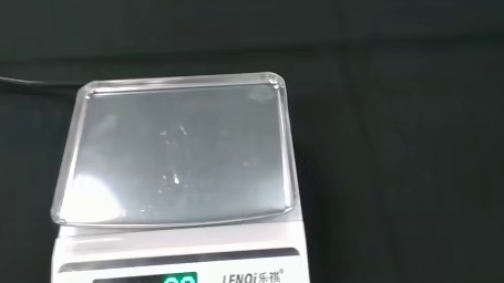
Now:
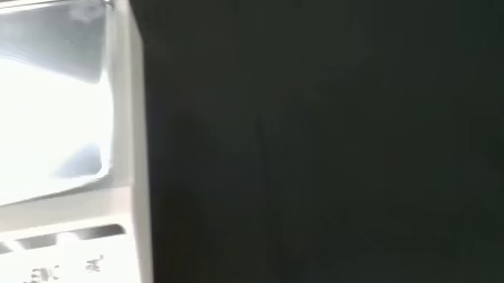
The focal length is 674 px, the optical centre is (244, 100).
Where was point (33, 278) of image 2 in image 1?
[231, 281]
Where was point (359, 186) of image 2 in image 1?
[467, 245]
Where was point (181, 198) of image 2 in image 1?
[325, 241]
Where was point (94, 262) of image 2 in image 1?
[276, 274]
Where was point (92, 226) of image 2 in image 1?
[276, 247]
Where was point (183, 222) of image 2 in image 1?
[328, 259]
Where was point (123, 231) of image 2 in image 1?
[297, 253]
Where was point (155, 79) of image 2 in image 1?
[299, 151]
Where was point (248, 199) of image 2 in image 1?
[379, 247]
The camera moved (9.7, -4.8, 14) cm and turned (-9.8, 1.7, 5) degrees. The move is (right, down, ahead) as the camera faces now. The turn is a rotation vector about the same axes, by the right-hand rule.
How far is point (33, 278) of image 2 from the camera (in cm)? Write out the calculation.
Match in image 1: (231, 281)
Lens distortion: small
Without the rotation = (231, 281) rotated by (9.8, -1.7, -5) degrees = (222, 163)
Shift in x = 222 - 33 = 189 px
Pixels from centre = 222 - 244 = -22 px
Depth = (focal length * move right - pixels from centre * move ahead) / shift = (674 * 9.7 - (-22) * 14) / 189 = (6537.8 - (-308)) / 189 = 6845.8 / 189 = 36.2 cm
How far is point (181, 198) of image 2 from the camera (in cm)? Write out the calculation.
Match in image 1: (325, 241)
Lens distortion: small
Without the rotation = (325, 241) rotated by (9.8, -1.7, -5) degrees = (310, 117)
Shift in x = 310 - 181 = 129 px
Pixels from centre = 310 - 244 = 66 px
Depth = (focal length * move right - pixels from centre * move ahead) / shift = (674 * 9.7 - 66 * 14) / 129 = (6537.8 - 924) / 129 = 5613.8 / 129 = 43.5 cm
